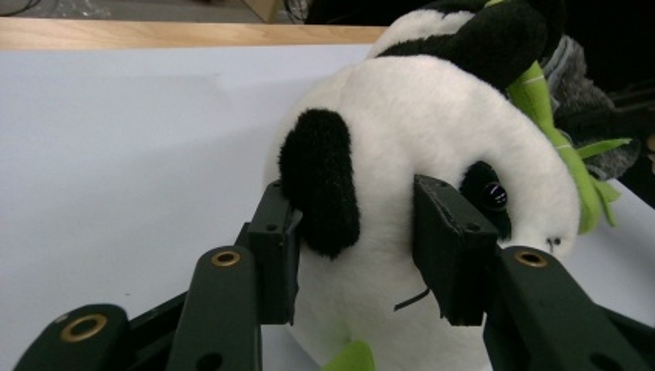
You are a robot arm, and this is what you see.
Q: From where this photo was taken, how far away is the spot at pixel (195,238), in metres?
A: It's roughly 0.170 metres from the lens.
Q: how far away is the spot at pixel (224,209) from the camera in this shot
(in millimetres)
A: The depth is 187 millimetres.
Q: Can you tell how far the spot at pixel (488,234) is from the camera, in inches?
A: Its depth is about 2.8 inches.
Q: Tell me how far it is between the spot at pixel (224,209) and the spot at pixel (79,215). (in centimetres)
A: ~6.6 centimetres
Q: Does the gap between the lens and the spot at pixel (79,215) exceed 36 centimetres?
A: No
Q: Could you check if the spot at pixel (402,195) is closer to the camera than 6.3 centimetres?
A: No
